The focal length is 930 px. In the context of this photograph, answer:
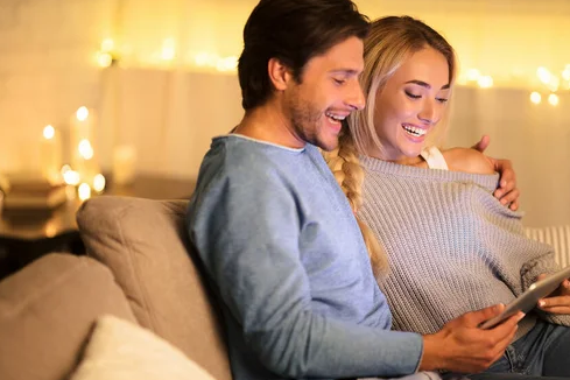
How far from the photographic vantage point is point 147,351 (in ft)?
4.32

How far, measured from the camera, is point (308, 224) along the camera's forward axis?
64.8 inches

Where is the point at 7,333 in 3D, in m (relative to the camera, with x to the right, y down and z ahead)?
(-0.36, 0.19, 1.23)

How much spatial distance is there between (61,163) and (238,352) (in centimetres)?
271

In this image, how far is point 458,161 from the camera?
96.0 inches

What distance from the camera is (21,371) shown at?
1.21m

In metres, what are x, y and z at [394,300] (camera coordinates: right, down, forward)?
(0.25, 0.25, 2.08)

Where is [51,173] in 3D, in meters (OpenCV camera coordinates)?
(-0.89, -0.06, 3.58)

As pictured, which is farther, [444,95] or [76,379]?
[444,95]

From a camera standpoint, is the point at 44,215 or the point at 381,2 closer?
the point at 44,215

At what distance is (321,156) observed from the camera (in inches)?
73.6

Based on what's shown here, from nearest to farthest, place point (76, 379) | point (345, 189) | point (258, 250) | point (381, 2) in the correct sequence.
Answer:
point (76, 379) < point (258, 250) < point (345, 189) < point (381, 2)

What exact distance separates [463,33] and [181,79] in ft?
4.39

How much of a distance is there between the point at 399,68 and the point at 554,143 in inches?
83.7

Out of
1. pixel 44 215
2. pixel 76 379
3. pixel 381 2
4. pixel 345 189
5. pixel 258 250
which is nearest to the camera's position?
pixel 76 379

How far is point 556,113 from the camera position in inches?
160

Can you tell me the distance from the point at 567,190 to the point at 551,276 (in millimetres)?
2470

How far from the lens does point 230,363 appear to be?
169 centimetres

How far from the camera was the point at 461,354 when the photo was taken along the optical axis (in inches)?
66.9

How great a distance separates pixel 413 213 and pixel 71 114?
2443mm

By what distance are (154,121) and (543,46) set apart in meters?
1.85

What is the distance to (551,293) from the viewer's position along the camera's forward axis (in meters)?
2.20

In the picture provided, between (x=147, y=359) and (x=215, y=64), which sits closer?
(x=147, y=359)
